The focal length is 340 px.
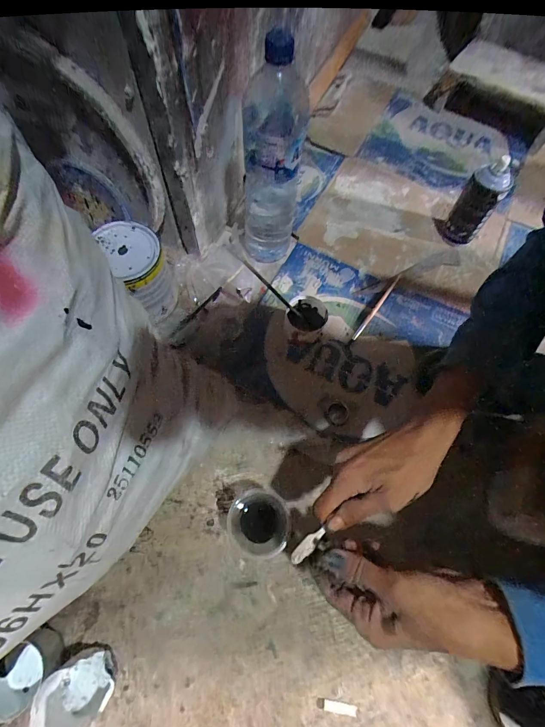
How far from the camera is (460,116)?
0.899m

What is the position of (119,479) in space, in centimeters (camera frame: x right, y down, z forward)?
(-12.8, 9.7, 28.3)

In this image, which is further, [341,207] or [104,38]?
[341,207]

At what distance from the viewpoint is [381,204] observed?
29.01 inches

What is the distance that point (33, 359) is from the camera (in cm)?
20.3

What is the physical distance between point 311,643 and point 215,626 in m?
0.118

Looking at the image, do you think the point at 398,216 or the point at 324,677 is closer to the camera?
the point at 324,677

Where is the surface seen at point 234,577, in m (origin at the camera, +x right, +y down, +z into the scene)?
(-0.049, 0.276, 0.437)

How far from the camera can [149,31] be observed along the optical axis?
323mm

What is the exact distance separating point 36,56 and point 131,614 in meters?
0.661

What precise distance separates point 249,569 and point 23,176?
1.532ft

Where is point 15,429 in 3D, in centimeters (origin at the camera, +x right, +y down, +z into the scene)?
(-15.1, 3.9, 20.0)

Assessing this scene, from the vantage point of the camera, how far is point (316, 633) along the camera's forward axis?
41.7 cm

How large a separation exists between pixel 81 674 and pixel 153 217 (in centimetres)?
61.7

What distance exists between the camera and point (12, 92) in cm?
43.6

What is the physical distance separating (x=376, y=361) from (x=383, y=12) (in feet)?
4.716

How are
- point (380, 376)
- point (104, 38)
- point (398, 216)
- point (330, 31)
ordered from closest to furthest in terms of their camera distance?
point (104, 38) → point (380, 376) → point (398, 216) → point (330, 31)

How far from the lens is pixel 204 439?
419mm

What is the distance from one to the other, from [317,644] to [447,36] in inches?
55.68

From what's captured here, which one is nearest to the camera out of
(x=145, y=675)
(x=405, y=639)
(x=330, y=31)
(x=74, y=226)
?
(x=405, y=639)

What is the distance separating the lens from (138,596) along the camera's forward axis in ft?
1.402

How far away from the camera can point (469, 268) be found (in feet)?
2.203

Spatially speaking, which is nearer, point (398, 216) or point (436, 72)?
point (398, 216)
